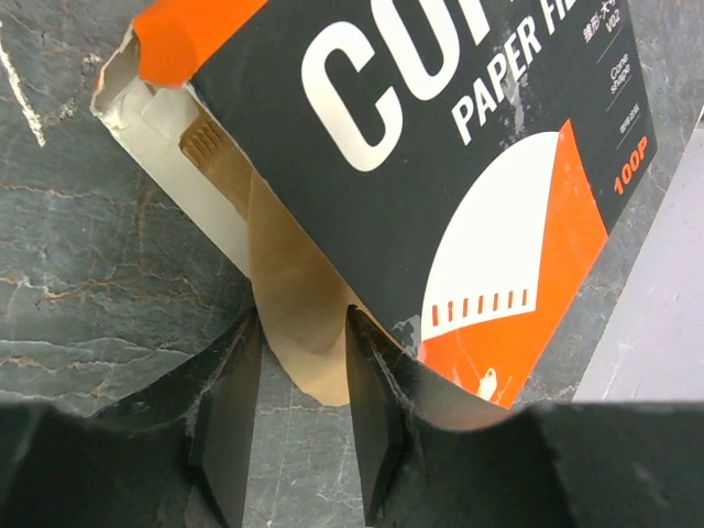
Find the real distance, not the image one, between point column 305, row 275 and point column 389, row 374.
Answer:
0.047 meters
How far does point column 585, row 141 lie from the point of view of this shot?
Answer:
0.150 meters
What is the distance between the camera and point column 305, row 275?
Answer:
0.133 meters
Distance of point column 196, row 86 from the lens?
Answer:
0.069 meters
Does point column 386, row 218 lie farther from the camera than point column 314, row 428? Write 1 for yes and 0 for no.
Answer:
0
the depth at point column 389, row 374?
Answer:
0.095 meters
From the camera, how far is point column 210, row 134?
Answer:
0.114 meters
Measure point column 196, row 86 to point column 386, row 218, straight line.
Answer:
0.047 meters
